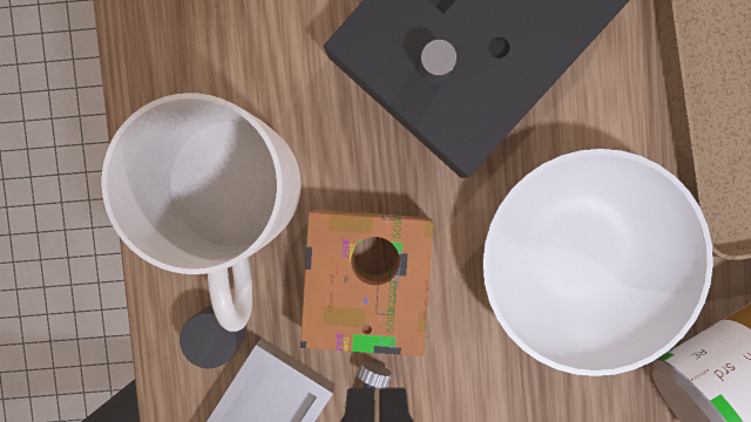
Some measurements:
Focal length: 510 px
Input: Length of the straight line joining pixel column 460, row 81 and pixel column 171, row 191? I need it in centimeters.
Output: 18.0 cm
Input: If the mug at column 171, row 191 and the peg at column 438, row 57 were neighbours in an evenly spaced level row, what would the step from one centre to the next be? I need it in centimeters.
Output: 13.4 cm
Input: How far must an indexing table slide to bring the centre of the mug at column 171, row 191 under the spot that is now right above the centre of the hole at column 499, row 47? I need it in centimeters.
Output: 16.9 cm
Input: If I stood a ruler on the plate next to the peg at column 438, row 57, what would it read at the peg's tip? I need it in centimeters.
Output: 1.9 cm
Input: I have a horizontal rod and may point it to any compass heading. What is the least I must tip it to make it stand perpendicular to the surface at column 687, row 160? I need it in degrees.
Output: 1 degree
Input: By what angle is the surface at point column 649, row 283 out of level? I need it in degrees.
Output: 38 degrees
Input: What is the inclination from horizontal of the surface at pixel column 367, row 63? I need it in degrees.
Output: 0 degrees
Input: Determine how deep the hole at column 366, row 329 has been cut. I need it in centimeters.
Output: 0.3 cm
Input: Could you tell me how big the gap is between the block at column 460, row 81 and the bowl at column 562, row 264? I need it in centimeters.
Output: 2.2 cm
